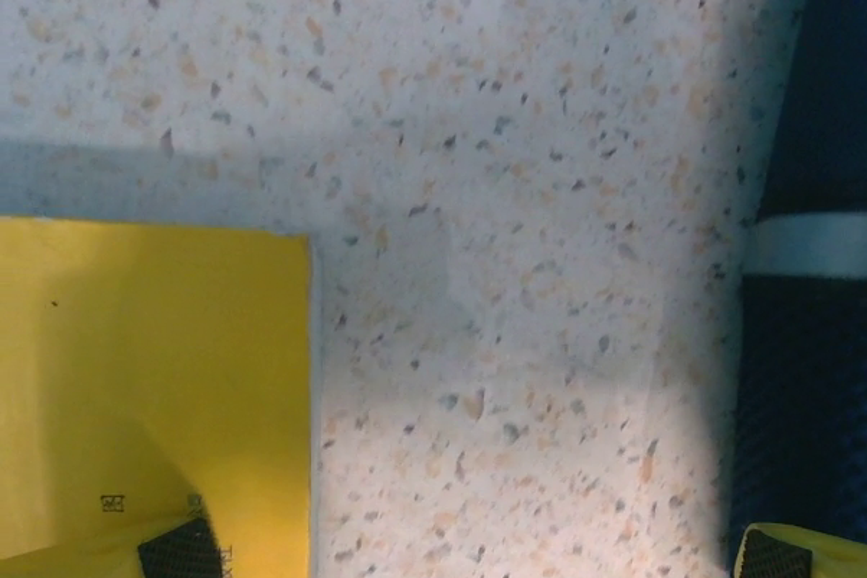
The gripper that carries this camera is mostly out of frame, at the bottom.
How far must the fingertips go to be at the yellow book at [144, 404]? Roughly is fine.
Approximately 6 centimetres.
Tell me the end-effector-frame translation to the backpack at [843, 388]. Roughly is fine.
Go 6 centimetres to the right, 2 centimetres up and 2 centimetres forward.
